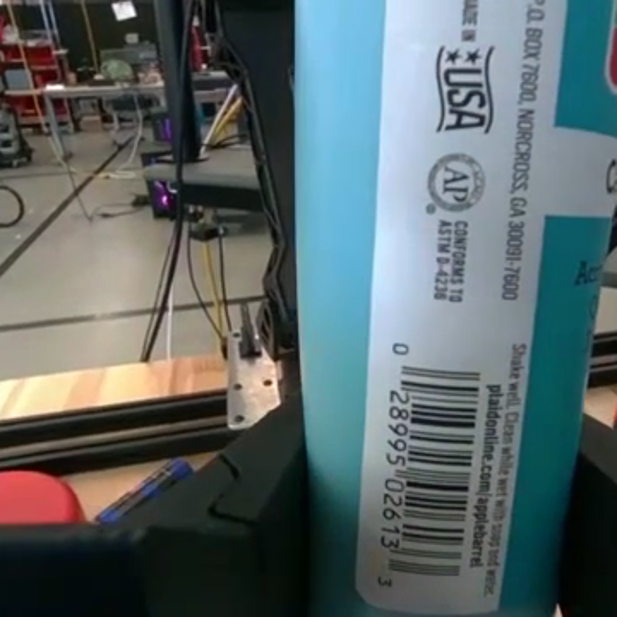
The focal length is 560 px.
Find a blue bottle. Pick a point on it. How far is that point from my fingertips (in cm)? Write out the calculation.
Where the fingertips would meet: pixel (421, 411), depth ~ 11.0 cm
Blue bottle: pixel (465, 93), depth ~ 6.0 cm
Forward = object depth - fingertip depth = 6.0 - 11.0 = -5.0 cm
Right of the fingertips ~ 0.0 cm
Down from the fingertips ~ -4.3 cm
Total distance = sqrt(forward**2 + right**2 + down**2) = sqrt((-5.0)**2 + 0.0**2 + (-4.3)**2) = 6.6 cm
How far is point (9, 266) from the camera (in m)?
3.130
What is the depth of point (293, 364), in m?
0.513
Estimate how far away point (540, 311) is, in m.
0.067
